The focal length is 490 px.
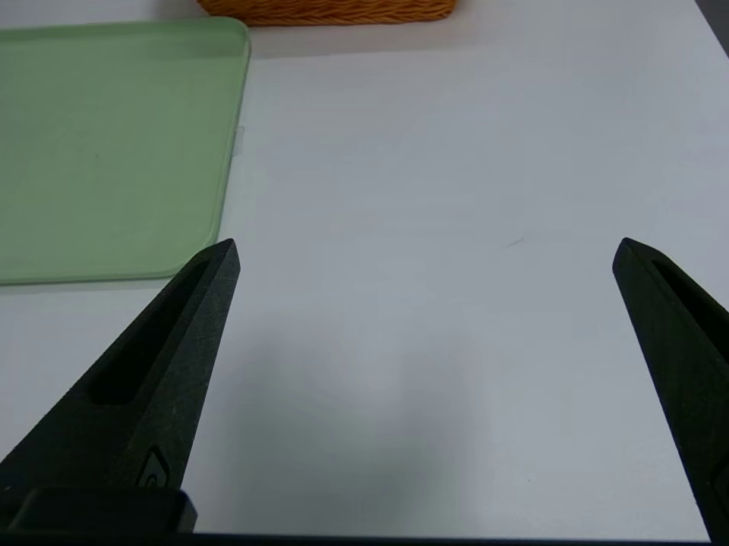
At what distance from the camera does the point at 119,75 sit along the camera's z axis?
427 mm

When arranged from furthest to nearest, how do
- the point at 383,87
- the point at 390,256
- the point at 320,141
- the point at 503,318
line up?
the point at 383,87 > the point at 320,141 > the point at 390,256 > the point at 503,318

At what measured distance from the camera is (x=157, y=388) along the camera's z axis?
76 mm

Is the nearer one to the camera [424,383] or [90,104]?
[424,383]

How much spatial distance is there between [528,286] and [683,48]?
0.279 m

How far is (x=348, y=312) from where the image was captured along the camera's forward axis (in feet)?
0.983

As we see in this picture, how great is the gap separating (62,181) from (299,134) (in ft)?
0.580

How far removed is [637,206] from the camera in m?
0.324

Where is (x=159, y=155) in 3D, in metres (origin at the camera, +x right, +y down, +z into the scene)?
(-0.154, -0.089, 0.376)

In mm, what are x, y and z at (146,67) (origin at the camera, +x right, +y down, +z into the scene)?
(-188, -178, 430)

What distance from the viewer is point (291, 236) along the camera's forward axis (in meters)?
0.331

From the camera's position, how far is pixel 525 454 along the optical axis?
0.824 feet

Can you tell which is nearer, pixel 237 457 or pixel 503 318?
pixel 237 457

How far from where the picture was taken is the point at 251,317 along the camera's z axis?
30.3 centimetres

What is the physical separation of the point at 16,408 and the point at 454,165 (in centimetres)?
31.2

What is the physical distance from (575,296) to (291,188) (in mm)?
203

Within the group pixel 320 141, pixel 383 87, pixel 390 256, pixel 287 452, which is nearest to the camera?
pixel 287 452

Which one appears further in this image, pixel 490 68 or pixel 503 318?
pixel 490 68

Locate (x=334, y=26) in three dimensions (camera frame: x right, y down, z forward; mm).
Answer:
(-27, -224, 447)

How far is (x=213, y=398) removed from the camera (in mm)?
279

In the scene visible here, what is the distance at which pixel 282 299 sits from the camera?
308mm

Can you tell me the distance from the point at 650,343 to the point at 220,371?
0.784 feet

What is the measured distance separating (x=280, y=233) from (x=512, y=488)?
0.208m
